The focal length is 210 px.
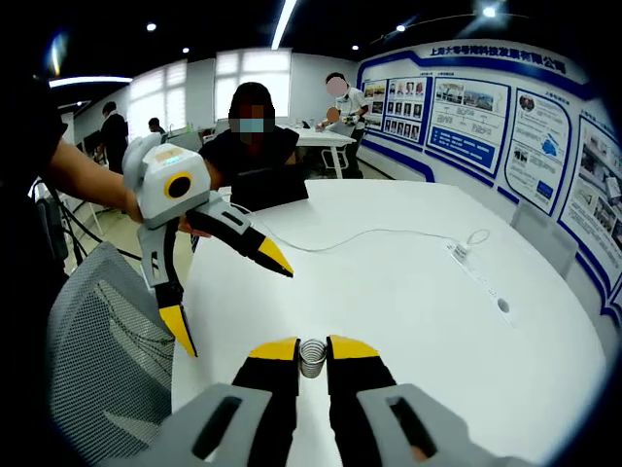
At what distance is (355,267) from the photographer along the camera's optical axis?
37.6 centimetres

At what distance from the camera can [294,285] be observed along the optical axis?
331 millimetres

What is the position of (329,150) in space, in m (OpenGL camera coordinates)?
(0.176, 1.038, -2.186)

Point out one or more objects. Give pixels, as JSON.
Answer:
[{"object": "mesh chair", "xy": [96, 341]}, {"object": "spring", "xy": [311, 357]}]

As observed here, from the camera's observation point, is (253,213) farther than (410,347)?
Yes

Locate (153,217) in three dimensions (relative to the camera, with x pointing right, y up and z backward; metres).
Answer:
(-0.145, 0.021, -0.141)

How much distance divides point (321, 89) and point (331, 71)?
52.7 centimetres

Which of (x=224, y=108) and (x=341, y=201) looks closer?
(x=341, y=201)

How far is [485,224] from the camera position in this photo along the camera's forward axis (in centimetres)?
58.7

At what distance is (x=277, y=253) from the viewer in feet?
0.697

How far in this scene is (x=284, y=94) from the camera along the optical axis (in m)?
3.477

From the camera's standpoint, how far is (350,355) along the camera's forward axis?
7.9cm

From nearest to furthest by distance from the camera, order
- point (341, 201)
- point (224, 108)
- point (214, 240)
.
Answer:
1. point (214, 240)
2. point (341, 201)
3. point (224, 108)

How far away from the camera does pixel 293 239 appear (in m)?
0.437

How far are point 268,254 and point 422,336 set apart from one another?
0.816ft

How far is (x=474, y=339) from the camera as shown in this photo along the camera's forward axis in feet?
0.762

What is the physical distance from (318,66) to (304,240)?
4668 millimetres

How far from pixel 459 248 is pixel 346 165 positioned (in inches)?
88.52
